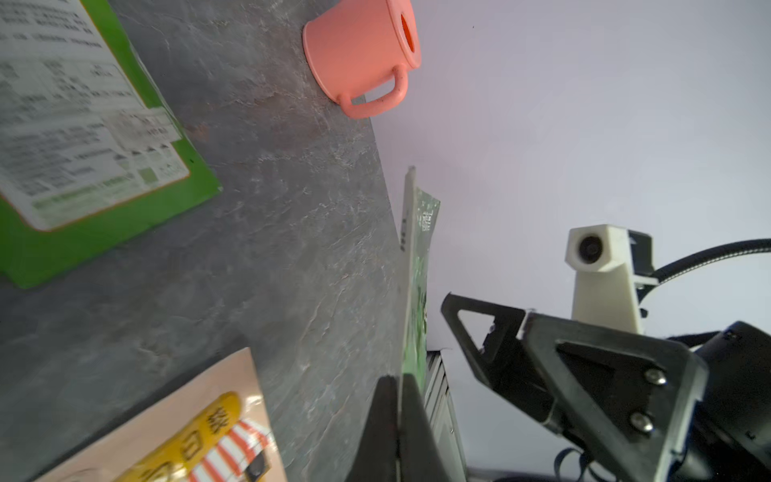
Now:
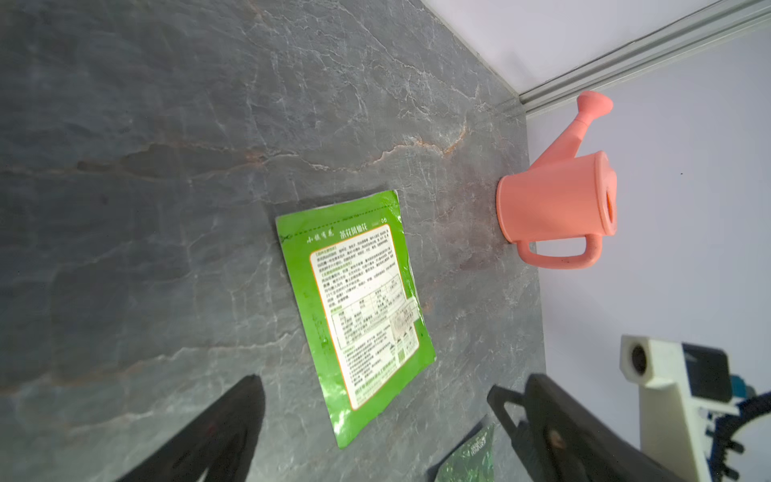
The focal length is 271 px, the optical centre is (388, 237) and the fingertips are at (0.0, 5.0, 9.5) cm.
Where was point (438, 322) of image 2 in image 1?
[226, 156]
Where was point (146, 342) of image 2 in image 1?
out of view
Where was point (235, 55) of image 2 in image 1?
out of view
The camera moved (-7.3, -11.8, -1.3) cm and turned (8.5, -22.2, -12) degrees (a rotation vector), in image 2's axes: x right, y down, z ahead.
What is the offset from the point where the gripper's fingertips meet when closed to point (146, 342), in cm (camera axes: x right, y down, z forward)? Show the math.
Same point in image 1: out of view, so can't triangulate
Estimated depth ≈ 12.0 cm
Right of the camera ≈ -10.8 cm
Down from the camera ≈ 4.4 cm
Offset = (right, down, depth) - fingertips = (-10.8, 4.4, 12.0) - (0.0, 5.0, 9.5) = (-10.8, -0.6, 2.5) cm
Between the fingers? no
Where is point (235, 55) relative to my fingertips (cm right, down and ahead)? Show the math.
Same point in image 1: out of view, so can't triangulate
Estimated depth ≈ 15.6 cm
Right of the camera ≈ -8.9 cm
Down from the camera ≈ -9.9 cm
Offset = (right, down, depth) - fingertips = (-8.9, -9.9, 15.6) - (0.0, 5.0, 9.5) = (-8.9, -14.9, 6.1) cm
Between the fingers? no
